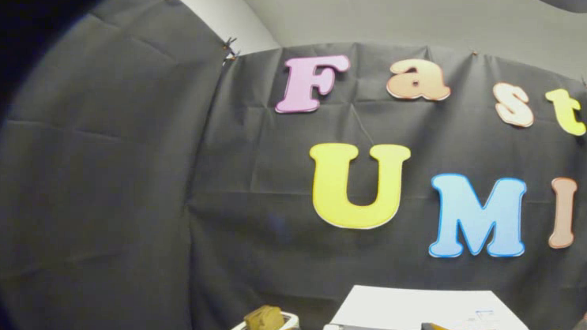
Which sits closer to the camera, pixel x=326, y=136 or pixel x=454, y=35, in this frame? Pixel x=326, y=136.
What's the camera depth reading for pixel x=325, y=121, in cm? 98.1 centimetres.
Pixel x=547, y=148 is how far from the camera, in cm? 64.2 centimetres.
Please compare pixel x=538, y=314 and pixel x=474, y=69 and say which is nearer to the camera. Pixel x=538, y=314.
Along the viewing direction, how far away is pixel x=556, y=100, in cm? 66.8 centimetres.
